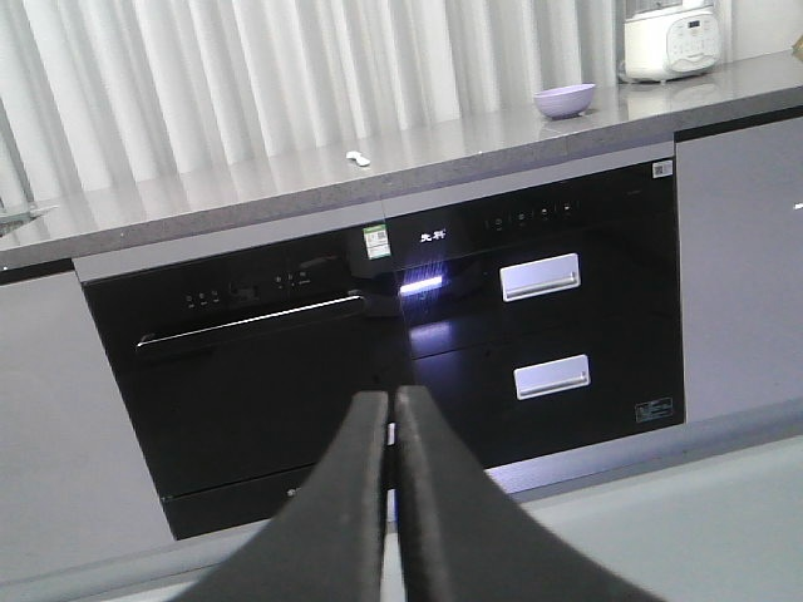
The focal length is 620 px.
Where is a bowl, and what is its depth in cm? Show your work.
Pixel: (558, 103)
Edges: (538, 106), (591, 98)
Span in the image = sqrt((591 - 538)**2 + (106 - 98)**2) = 54 px
True span ~ 11.2 cm
Distance from the camera = focal length * true span / span in the image = 620 * 11.2 / 54 = 128.6 cm
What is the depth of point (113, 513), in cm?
135.8
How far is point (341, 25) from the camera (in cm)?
169.6
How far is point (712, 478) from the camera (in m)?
1.446
